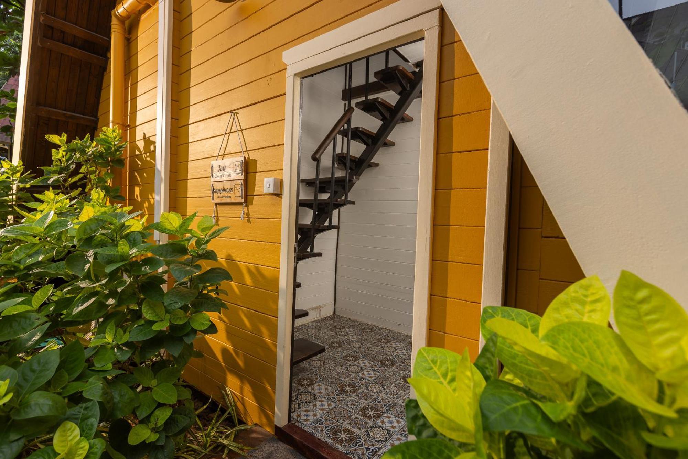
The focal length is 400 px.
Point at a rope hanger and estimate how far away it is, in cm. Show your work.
Pixel: (227, 134)
Opposite edges: (215, 222), (233, 111)
Span in the image = sqrt((233 - 215)^2 + (222 - 111)^2) = 112 px
Actual span ≈ 59.3 cm
Distance from the camera = focal length * actual span / span in the image = 400 * 59.3 / 112 = 211.8 cm
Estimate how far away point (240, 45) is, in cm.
205.7
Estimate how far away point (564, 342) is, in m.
0.593
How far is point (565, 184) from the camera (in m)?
0.779
